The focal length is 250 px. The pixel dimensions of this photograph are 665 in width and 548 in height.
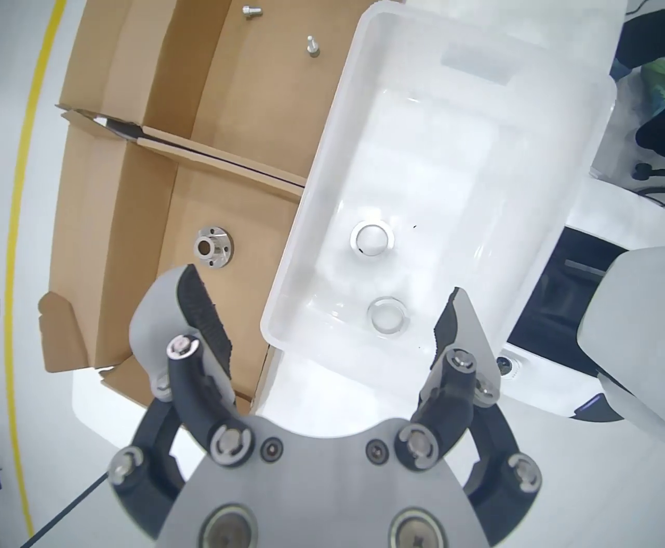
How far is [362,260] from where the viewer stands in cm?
29.8

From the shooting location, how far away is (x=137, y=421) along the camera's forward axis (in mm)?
411

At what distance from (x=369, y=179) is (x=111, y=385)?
0.430 meters

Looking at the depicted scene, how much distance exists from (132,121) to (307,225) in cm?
23.5

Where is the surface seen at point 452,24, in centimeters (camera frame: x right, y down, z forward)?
(9.6, -18.9, 16.9)

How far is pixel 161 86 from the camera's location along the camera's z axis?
26.0 cm

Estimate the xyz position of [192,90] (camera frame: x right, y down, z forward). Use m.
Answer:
(-0.162, -0.231, 0.292)

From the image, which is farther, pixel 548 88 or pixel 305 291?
pixel 305 291

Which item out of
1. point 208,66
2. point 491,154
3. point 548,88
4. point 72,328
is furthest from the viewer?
point 72,328

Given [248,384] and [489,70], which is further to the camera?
[248,384]

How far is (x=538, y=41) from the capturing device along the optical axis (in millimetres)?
230

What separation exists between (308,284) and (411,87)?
24.7 cm

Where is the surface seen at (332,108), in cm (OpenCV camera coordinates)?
(0.7, -13.3, 19.2)

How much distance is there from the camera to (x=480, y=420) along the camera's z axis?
0.076 metres

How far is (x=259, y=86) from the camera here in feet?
0.957

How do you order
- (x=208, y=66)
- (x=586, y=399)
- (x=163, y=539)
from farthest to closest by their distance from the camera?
(x=586, y=399), (x=208, y=66), (x=163, y=539)

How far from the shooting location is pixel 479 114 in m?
0.252

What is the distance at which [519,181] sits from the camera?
25.6 centimetres

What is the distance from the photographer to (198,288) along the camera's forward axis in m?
0.100

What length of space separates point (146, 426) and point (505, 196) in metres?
0.341

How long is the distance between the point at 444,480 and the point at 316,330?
0.890 feet

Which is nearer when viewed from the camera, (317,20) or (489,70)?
(489,70)

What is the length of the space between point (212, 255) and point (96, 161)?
289 mm
